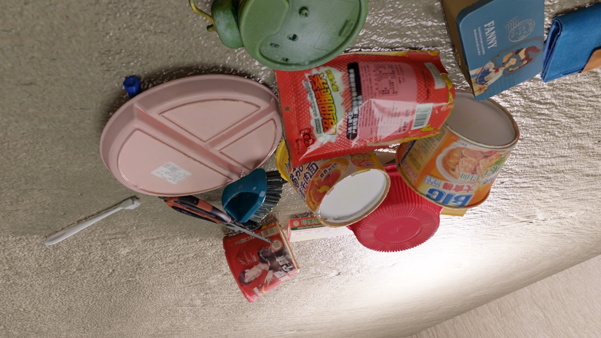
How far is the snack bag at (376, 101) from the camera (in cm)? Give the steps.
Edge pixels: (283, 121), (454, 85)
Real size parallel to the image plane ≈ 20.9 cm
Size in pixels = √((454 - 283)² + (121 - 85)²) = 175 px
Focal length ≈ 430 px
Distance = focal length · real size / size in pixels = 430 · 20.9 / 175 = 51.4 cm
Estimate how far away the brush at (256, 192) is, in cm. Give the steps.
Edge pixels: (221, 196), (281, 196)
Real size parallel to the image plane ≈ 8.7 cm
Size in pixels = 281 - 221 = 60 px
Distance = focal length · real size / size in pixels = 430 · 8.7 / 60 = 62.3 cm
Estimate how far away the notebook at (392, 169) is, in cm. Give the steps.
Edge pixels: (376, 149), (459, 216)
Real size parallel to the image plane ≈ 18.2 cm
Size in pixels = √((459 - 376)² + (216 - 149)²) = 107 px
Distance = focal length · real size / size in pixels = 430 · 18.2 / 107 = 73.1 cm
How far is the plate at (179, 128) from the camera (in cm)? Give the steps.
Edge pixels: (101, 158), (279, 113)
Real size parallel to the image plane ≈ 23.1 cm
Size in pixels = √((279 - 101)² + (158 - 113)²) = 184 px
Distance = focal length · real size / size in pixels = 430 · 23.1 / 184 = 54.0 cm
